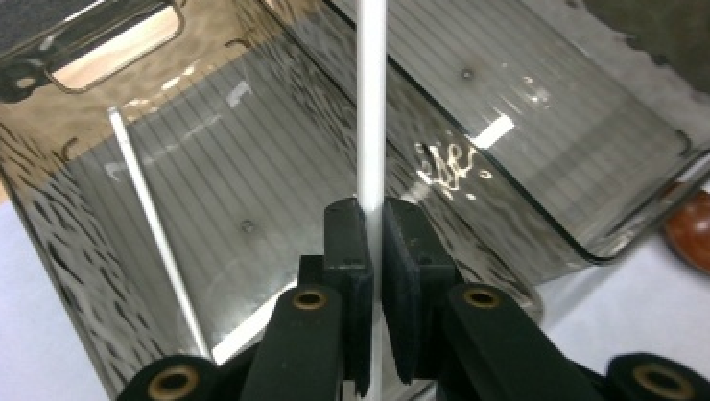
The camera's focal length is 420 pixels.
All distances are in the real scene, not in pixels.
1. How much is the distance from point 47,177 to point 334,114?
0.167 m.
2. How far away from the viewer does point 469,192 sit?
0.219 m.
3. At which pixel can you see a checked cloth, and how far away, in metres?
Checked cloth not found.
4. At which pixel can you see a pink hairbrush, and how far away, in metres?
No pink hairbrush in this image.
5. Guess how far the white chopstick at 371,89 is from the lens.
0.091 m.
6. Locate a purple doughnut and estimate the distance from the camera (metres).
No purple doughnut visible.
